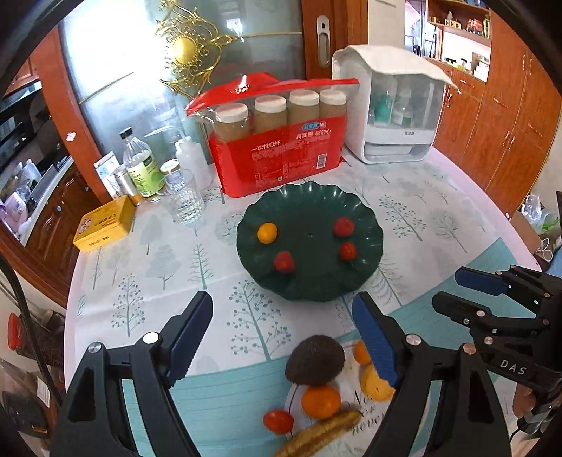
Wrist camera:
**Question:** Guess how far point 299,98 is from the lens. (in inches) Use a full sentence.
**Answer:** Looking through the camera, point 299,98 is about 12.7 inches away.

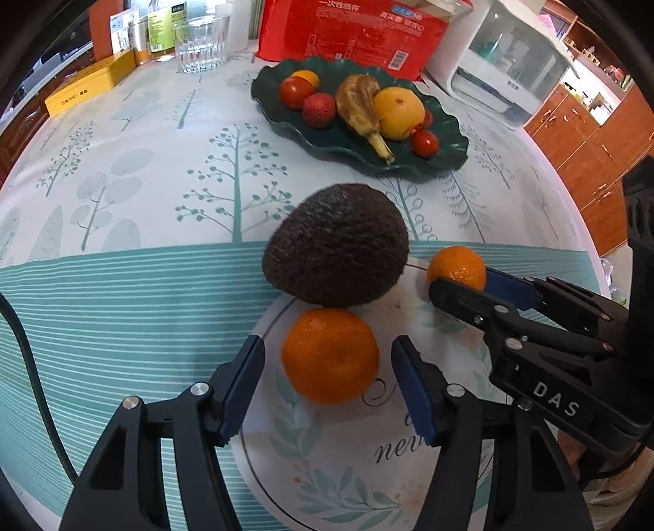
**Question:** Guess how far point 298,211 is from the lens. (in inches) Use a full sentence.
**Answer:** Looking through the camera, point 298,211 is about 4.3 inches away.

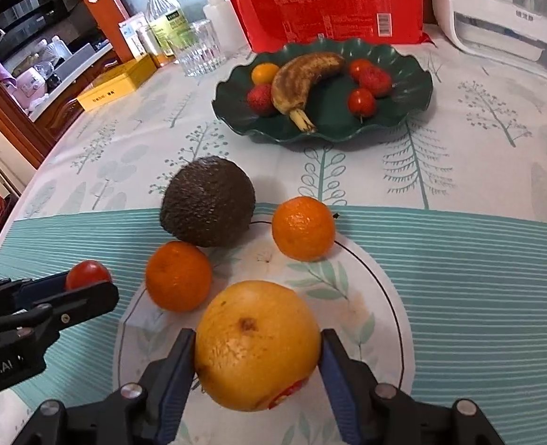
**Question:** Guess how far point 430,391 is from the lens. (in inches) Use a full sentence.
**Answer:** Looking through the camera, point 430,391 is about 4.7 inches away.

